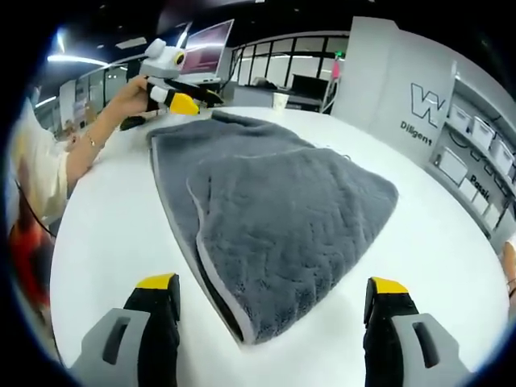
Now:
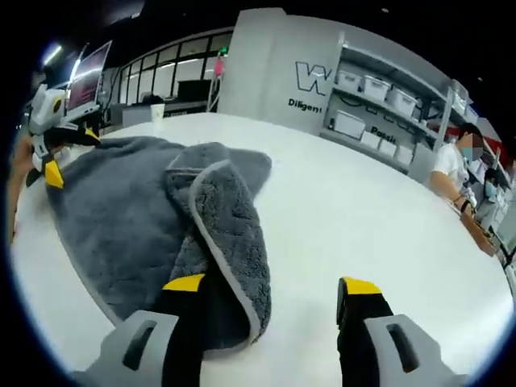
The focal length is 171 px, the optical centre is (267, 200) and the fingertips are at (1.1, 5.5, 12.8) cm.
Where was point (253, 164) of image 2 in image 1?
[384, 193]
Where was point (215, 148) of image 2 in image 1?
[350, 163]
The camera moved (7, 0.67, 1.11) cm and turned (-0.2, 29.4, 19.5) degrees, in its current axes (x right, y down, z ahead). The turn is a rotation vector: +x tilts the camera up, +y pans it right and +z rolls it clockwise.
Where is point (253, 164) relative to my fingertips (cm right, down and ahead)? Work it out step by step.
In image 1: (384, 193)
Lens distortion: too large to triangulate
Estimated depth: about 30.6 cm
Right of the camera: about -2.6 cm
Down from the camera: about -6.7 cm
Offset = (right, down, depth) - fingertips = (-2.6, -6.7, 30.6) - (1.1, 5.5, 12.8) = (-3.7, -12.2, 17.8) cm
Between the fingers? no
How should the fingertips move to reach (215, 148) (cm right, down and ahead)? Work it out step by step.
In image 1: (350, 163)
Lens distortion: too large to triangulate
Estimated depth: about 28.8 cm
Right of the camera: about -9.4 cm
Down from the camera: about -9.4 cm
Offset = (right, down, depth) - fingertips = (-9.4, -9.4, 28.8) - (1.1, 5.5, 12.8) = (-10.5, -14.9, 16.0) cm
Between the fingers? no
